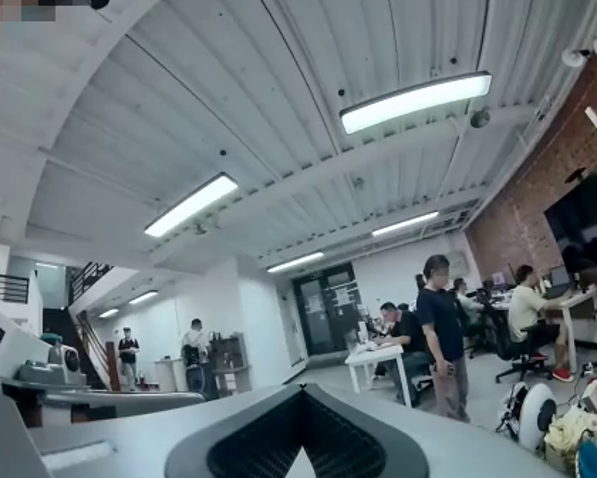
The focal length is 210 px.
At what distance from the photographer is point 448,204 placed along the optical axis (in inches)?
140.86

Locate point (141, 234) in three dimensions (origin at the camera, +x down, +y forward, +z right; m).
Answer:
(-0.154, 2.803, -2.281)

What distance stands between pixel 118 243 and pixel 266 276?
3018 mm

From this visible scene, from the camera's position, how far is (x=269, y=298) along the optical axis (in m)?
4.651

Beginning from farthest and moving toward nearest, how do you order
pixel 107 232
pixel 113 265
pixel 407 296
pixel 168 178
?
1. pixel 407 296
2. pixel 113 265
3. pixel 107 232
4. pixel 168 178

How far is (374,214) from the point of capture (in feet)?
12.883

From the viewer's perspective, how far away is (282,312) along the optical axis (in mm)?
4761

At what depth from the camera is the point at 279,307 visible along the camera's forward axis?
4799mm

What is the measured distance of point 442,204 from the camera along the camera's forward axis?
11.854ft

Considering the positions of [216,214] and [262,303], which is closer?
[216,214]

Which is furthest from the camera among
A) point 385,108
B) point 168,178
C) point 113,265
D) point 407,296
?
point 407,296

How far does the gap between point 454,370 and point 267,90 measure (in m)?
2.448

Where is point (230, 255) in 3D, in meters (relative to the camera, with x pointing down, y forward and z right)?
(0.305, 4.272, -1.366)

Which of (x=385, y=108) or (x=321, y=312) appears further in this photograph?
(x=321, y=312)

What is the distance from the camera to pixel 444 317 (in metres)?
1.298

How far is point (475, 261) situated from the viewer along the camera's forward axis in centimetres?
395.1

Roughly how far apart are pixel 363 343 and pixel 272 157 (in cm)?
257.6

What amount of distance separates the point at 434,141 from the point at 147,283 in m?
5.931

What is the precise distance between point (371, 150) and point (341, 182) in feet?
2.366

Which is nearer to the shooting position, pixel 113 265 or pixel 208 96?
pixel 208 96

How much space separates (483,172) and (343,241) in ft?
9.582

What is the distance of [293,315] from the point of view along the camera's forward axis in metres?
4.692

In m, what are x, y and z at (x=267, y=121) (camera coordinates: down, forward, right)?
(-1.033, 1.838, -0.265)
